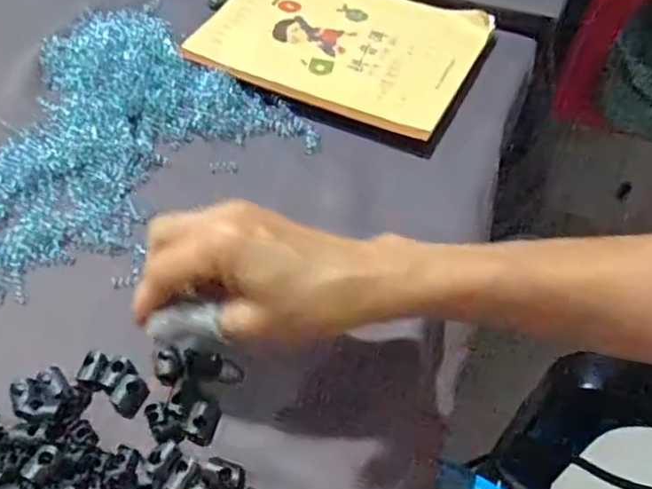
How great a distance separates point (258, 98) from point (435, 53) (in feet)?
0.462

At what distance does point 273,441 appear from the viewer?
36.5 cm

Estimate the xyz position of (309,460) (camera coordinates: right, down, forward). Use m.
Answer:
(-0.009, 0.118, 0.366)

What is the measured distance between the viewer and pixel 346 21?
0.570 m

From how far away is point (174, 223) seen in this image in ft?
1.130

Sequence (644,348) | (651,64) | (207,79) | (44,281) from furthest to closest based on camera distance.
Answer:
(651,64) → (207,79) → (44,281) → (644,348)

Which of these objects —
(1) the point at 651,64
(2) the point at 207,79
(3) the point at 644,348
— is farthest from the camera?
(1) the point at 651,64

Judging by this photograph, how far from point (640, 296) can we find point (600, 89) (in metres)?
0.505

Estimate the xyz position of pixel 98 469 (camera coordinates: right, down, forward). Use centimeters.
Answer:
(-11.9, 11.8, 35.0)

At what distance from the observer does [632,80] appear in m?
0.752

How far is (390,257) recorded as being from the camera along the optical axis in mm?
331

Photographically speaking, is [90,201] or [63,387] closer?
[63,387]

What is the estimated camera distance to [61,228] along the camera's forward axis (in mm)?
455

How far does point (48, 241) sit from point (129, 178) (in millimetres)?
72

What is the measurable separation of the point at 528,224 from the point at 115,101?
52.3 cm

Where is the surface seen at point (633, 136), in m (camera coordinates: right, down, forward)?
(0.356, -0.123, 0.805)

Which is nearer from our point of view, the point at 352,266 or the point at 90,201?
the point at 352,266

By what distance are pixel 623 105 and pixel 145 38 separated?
52.8cm

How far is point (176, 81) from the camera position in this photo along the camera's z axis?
1.721ft

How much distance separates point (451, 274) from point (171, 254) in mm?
133

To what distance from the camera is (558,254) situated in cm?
34.3

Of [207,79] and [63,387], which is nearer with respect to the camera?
[63,387]

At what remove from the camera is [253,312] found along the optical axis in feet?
1.040
